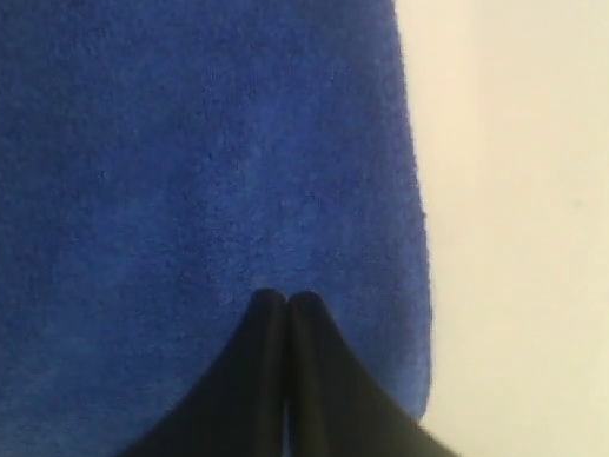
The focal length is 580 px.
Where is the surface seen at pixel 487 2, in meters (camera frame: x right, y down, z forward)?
(0.043, -0.054, 0.136)

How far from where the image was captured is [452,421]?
0.166 metres

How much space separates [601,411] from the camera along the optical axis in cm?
17.0

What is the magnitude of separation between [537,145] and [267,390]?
101 millimetres

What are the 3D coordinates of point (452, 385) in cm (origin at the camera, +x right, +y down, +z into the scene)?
(4.0, 4.2, 16.3)

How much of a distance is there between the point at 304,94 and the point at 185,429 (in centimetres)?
8.5

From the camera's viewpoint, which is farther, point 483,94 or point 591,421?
point 591,421

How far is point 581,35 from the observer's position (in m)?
0.141

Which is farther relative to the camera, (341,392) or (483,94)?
(483,94)

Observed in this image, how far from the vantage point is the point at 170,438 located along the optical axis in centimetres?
6.9

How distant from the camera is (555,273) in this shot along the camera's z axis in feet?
0.517

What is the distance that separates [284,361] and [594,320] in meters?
0.105

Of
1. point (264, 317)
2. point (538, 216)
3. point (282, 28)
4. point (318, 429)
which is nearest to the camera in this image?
point (318, 429)

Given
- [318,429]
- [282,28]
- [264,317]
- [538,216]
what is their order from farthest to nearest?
1. [538,216]
2. [282,28]
3. [264,317]
4. [318,429]

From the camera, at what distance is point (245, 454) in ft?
0.217

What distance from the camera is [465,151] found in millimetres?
146

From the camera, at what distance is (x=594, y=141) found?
0.149 meters

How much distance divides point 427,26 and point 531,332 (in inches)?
3.37

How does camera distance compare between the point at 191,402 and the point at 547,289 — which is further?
the point at 547,289

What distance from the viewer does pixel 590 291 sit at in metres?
0.160

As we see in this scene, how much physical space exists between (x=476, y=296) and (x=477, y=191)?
2.8 centimetres

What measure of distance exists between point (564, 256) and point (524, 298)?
0.050ft

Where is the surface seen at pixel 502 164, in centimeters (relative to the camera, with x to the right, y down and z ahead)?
(5.0, -1.6, 14.8)
